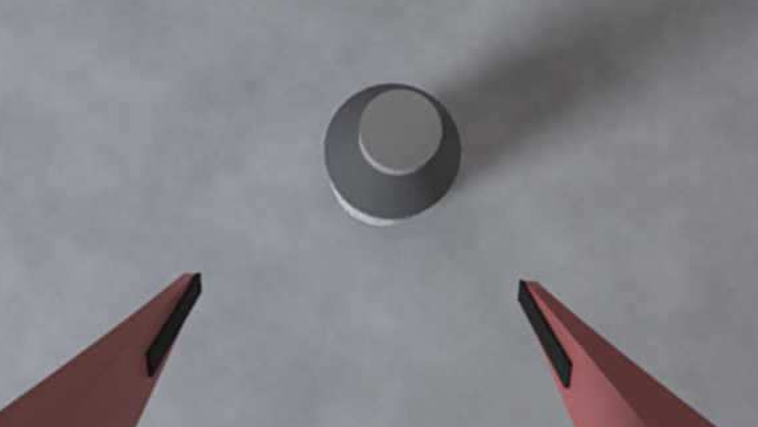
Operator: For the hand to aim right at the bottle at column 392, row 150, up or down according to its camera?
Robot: up
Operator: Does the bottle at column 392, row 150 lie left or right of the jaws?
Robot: right
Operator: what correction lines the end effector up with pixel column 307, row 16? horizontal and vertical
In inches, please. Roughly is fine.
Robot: 1 inch to the left / 3 inches up
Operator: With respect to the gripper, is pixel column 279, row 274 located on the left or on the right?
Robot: left
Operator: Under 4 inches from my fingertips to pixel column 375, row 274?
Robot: nope
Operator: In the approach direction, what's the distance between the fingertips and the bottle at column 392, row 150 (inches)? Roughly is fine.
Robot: ~2 inches
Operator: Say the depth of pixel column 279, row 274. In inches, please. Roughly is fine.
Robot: ~13 inches
